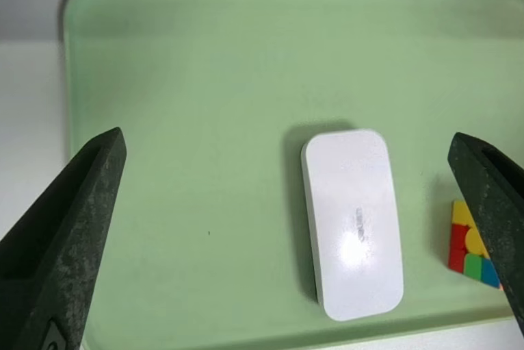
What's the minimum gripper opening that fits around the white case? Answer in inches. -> About 2.5 inches across.
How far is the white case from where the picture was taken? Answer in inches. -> Maybe 11.8 inches.
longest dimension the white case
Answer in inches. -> It's 5.2 inches long.
